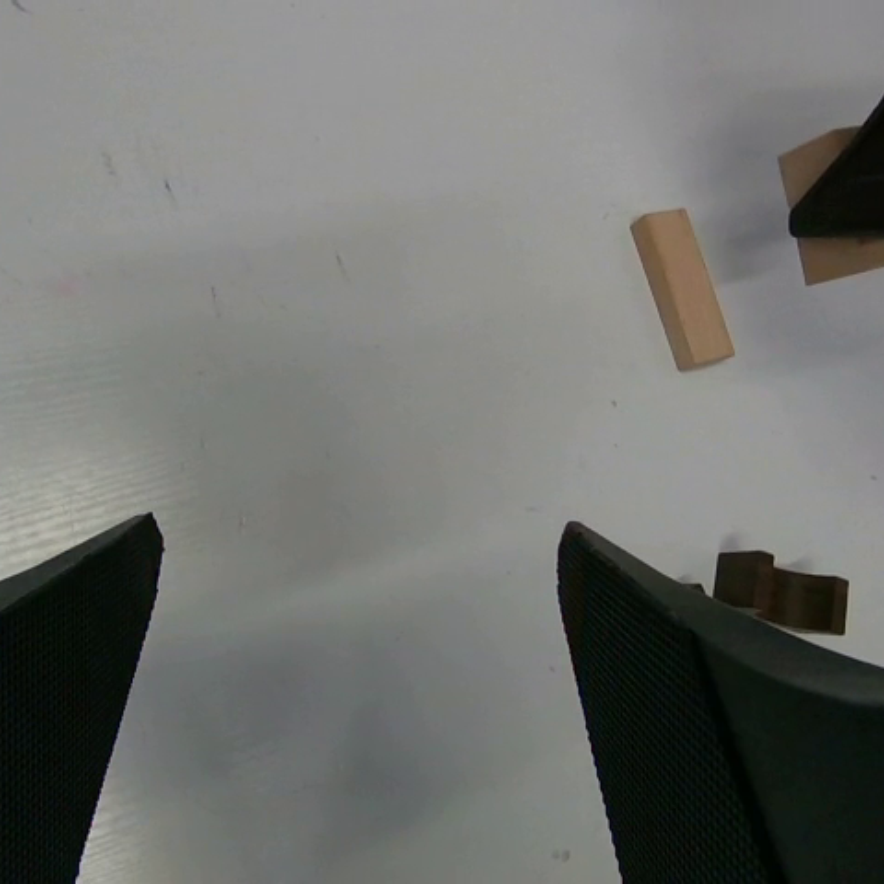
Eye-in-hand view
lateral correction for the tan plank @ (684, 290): right
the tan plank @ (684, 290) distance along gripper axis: 235 mm
